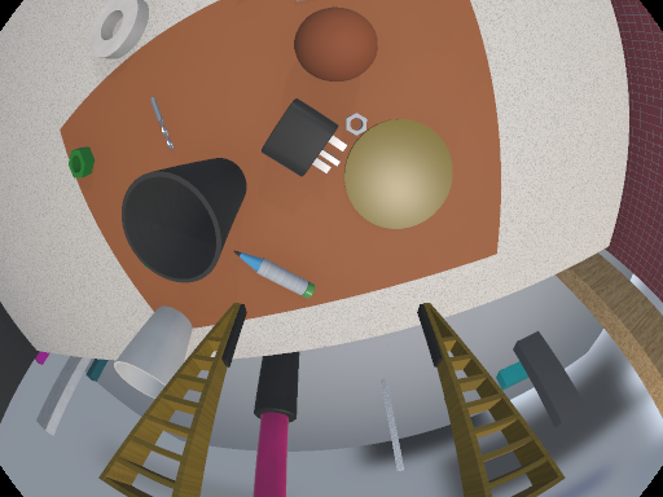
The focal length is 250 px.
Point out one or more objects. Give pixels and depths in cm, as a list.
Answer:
- ball (336, 44): 10.8 cm
- nut (363, 123): 17.5 cm
- cup (181, 218): 17.5 cm
- plug (302, 139): 15.1 cm
- marker (279, 275): 23.6 cm
- coaster (398, 174): 20.2 cm

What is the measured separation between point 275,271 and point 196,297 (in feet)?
0.401

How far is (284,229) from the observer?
229mm

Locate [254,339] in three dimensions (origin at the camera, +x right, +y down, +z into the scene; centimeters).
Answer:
(-10.5, 12.4, 30.9)

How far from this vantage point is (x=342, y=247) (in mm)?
241

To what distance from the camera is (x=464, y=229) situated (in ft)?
0.777

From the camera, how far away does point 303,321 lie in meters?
0.293

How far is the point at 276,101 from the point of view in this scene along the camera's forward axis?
0.557 ft

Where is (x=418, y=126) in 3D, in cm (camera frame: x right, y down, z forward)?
(7.3, -10.3, 18.0)

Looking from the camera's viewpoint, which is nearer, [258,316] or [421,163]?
[421,163]

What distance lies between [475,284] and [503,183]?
13.4 cm

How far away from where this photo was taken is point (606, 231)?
24.9 cm

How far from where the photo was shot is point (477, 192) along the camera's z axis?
0.707 ft

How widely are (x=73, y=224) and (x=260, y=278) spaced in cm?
29.3

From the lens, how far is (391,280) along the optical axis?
10.45 inches

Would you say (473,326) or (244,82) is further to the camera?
(473,326)

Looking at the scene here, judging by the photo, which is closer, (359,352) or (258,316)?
(258,316)

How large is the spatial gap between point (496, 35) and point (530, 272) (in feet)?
1.012
